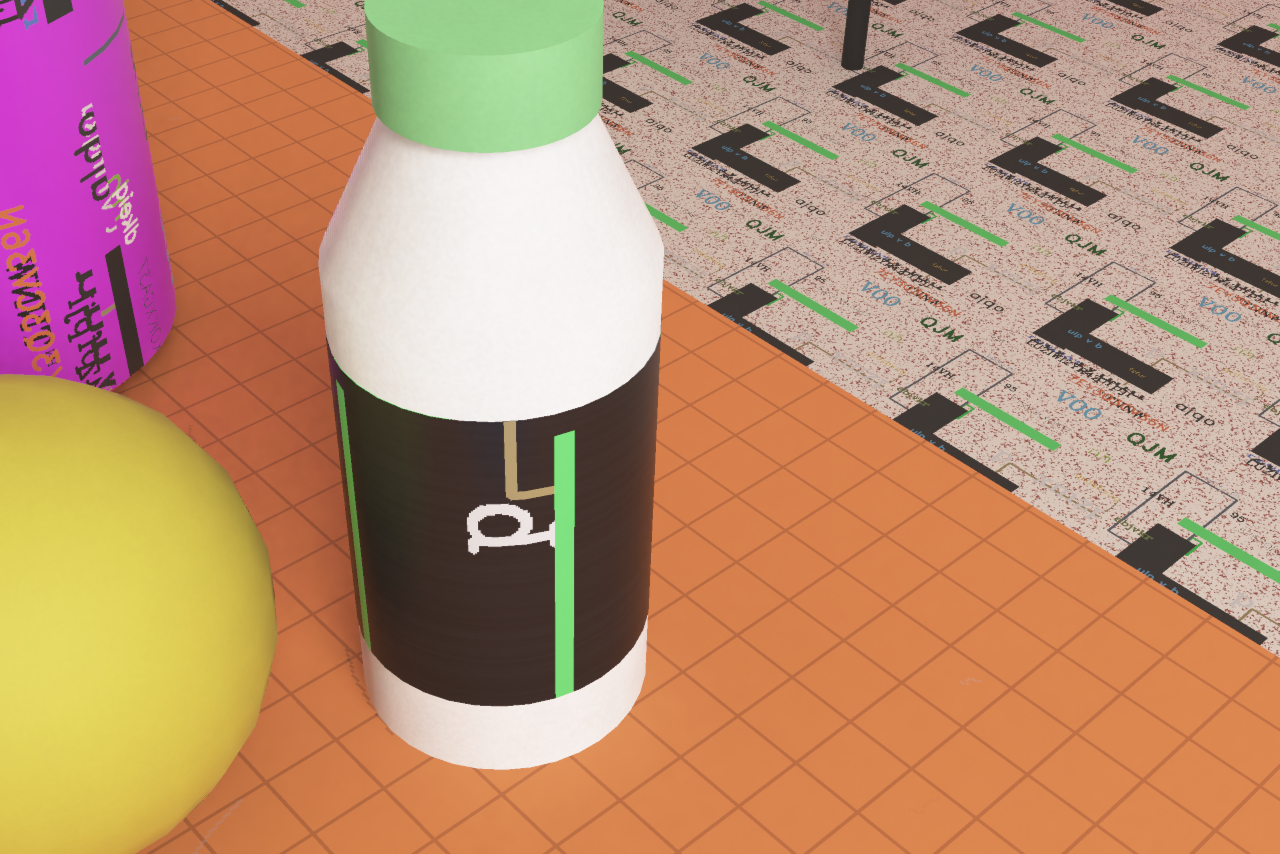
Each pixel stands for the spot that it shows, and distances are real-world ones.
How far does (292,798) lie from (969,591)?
124 mm

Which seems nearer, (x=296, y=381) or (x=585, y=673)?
(x=585, y=673)

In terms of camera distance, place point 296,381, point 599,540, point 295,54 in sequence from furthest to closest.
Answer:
point 295,54 > point 296,381 > point 599,540

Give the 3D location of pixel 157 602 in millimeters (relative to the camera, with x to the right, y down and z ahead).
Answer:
(-62, 23, 211)

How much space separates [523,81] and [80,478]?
78mm

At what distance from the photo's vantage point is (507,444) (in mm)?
219

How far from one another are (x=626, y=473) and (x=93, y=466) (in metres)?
0.07

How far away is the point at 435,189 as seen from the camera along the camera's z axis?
205 millimetres

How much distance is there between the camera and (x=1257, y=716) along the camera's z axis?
0.897ft

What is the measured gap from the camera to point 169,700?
0.21 metres

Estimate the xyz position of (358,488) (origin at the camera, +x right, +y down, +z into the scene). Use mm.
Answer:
(-41, 9, 236)

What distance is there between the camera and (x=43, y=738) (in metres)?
0.20

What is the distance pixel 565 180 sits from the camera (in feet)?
0.68

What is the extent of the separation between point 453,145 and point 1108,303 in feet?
4.99

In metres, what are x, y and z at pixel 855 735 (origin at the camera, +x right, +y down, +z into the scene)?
(0.035, 0.051, 0.268)

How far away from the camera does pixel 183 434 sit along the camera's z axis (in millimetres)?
236

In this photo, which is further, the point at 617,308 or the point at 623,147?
the point at 623,147

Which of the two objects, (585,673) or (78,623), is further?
(585,673)

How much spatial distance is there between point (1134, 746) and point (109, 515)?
16.5cm

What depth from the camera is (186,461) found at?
228mm

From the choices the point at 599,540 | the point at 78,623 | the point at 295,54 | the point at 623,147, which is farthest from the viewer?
the point at 623,147

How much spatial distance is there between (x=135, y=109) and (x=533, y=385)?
14.1cm

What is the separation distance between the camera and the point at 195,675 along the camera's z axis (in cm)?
21.6
